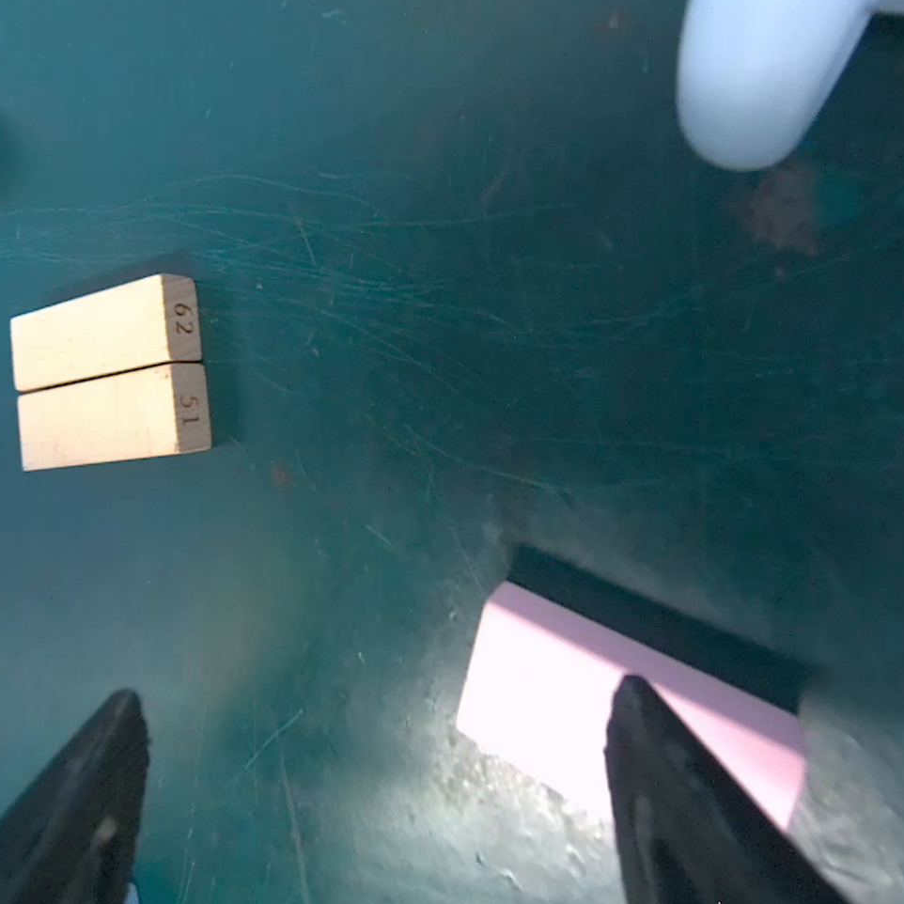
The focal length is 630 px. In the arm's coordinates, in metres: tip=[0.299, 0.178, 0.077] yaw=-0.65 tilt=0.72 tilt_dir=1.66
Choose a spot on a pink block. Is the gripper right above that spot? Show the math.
Pink block: at (551, 664)
Spot straight below the gripper: (471, 613)
Gap right in the image ≈ 0.017 m
Gap up in the image ≈ -0.007 m
Image right, in the arm's axes = (cos(yaw), sin(yaw)) = (cos(-0.65), sin(-0.65)) = (0.796, -0.605)
Image up, in the arm's axes = (-sin(yaw), cos(yaw)) = (0.605, 0.796)
Move = gap right · image right + gap up · image up = 0.017 · (0.796, -0.605) + (-0.007) · (0.605, 0.796) = (0.009, -0.016) m
New position = tip + move = (0.299, 0.178) + (0.009, -0.016) = (0.308, 0.162) m
Length of the move = √(0.009² + (-0.016)²) = 0.018 m
Lined up (within 0.02 m)? 0.018 < 0.02, so yes
